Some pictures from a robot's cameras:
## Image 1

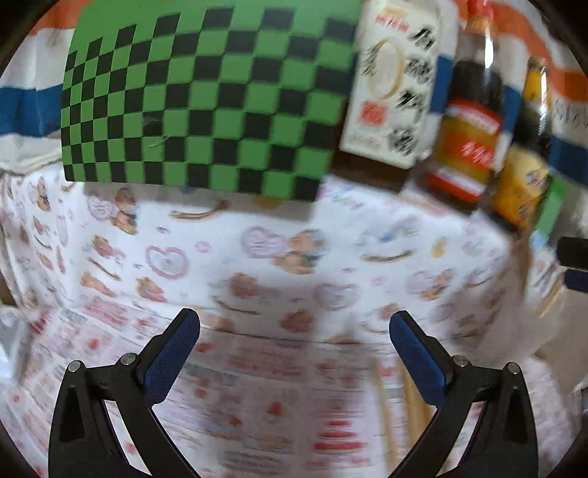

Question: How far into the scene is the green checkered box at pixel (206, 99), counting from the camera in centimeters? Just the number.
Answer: 8.0

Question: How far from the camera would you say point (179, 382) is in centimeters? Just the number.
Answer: 14.1

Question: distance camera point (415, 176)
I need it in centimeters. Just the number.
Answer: 20.6

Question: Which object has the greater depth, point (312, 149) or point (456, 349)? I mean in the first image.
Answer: point (456, 349)

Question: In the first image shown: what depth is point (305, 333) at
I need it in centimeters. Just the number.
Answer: 19.9

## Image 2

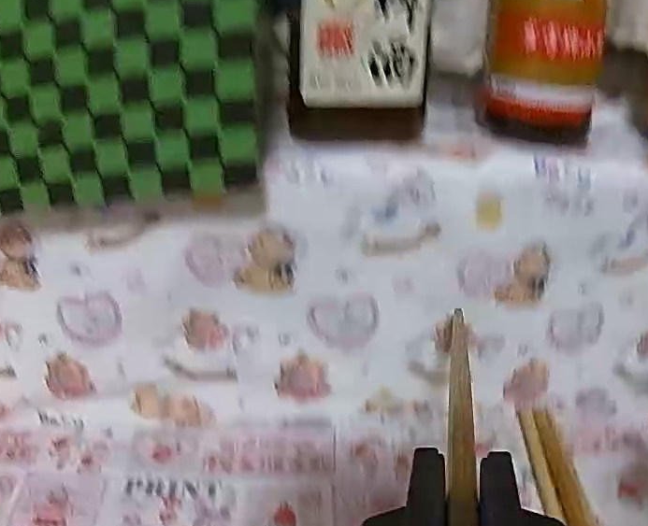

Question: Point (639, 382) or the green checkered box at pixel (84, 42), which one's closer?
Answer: green checkered box at pixel (84, 42)

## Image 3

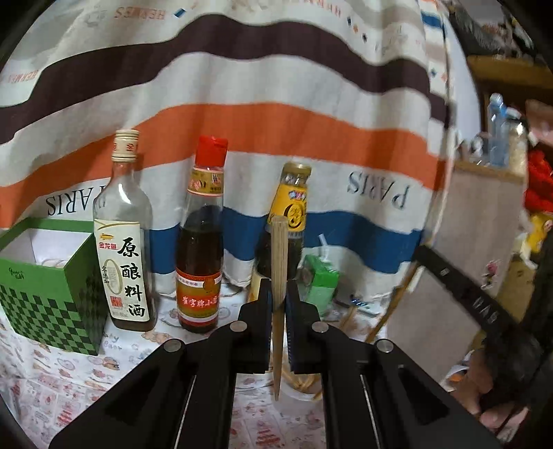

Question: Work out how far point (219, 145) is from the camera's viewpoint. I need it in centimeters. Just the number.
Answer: 21.0

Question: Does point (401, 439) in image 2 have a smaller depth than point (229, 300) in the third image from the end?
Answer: no

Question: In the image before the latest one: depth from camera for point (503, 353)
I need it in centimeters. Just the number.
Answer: 31.1

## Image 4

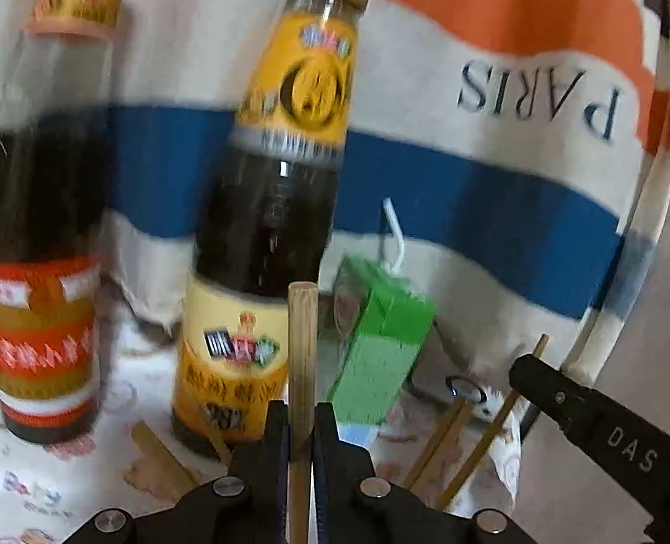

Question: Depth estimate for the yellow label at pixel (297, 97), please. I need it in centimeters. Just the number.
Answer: 13.5

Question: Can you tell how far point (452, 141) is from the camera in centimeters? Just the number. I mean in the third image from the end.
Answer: 28.9

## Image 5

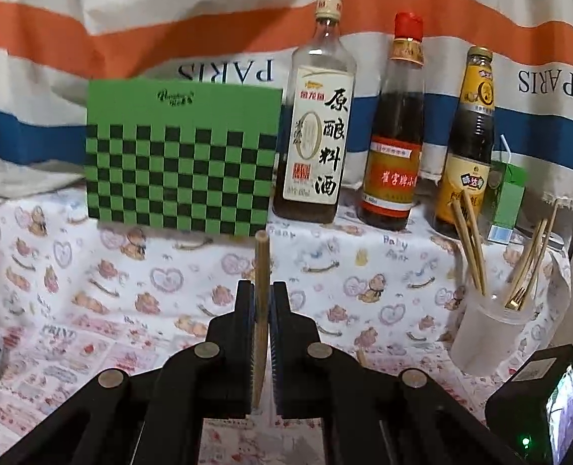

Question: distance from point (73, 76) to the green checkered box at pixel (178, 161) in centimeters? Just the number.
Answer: 18.3

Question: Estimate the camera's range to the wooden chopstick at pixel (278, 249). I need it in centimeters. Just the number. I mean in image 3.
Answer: 9.8

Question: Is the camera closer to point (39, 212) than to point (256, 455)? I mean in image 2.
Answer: yes

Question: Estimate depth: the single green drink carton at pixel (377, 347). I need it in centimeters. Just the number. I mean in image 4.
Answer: 19.9

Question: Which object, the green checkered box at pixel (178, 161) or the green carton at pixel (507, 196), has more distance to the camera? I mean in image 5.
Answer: green carton

